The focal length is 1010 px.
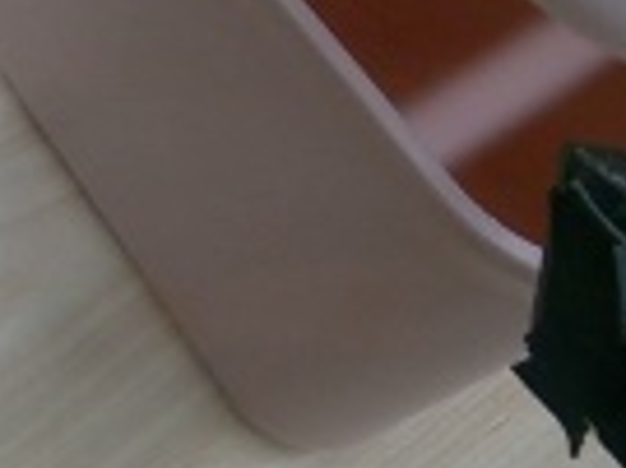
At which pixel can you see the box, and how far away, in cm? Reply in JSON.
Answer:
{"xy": [192, 169], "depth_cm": 19.2}

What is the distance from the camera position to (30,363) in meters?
0.232

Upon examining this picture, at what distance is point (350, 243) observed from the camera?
0.526 feet

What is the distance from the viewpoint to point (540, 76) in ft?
1.004

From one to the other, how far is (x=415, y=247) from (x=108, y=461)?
114 millimetres

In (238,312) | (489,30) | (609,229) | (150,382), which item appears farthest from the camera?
(489,30)

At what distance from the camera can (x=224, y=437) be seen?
241 millimetres

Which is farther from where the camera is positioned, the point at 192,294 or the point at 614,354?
the point at 192,294

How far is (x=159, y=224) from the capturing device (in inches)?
8.63

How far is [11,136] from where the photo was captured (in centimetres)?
25.3

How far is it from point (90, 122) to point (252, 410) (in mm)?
74

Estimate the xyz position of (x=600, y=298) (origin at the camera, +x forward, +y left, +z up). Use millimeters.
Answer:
(96, -24, -5)

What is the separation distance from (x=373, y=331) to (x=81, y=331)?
0.093 m

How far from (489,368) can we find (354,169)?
4.7 cm

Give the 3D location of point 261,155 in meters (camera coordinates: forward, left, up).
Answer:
(0.168, 0.009, 0.013)

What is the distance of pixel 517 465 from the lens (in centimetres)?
26.2

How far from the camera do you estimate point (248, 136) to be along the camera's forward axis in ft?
0.552

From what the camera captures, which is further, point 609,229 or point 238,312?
point 238,312
